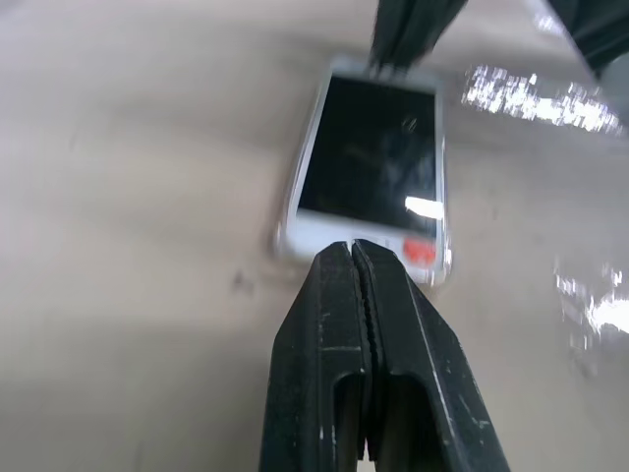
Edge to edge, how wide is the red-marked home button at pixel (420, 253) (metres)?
0.011m wide.

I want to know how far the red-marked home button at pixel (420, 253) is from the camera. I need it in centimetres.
Somewhere near 12.7cm.

